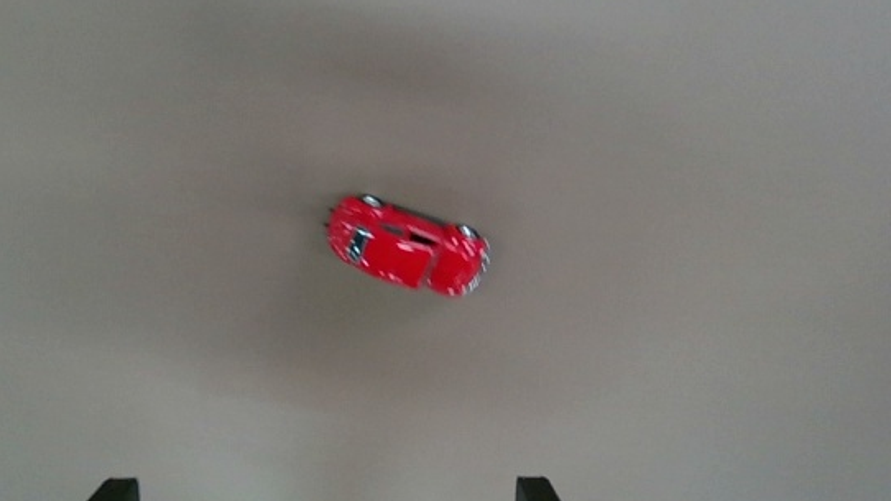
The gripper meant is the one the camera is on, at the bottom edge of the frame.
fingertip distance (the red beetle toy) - 7 inches
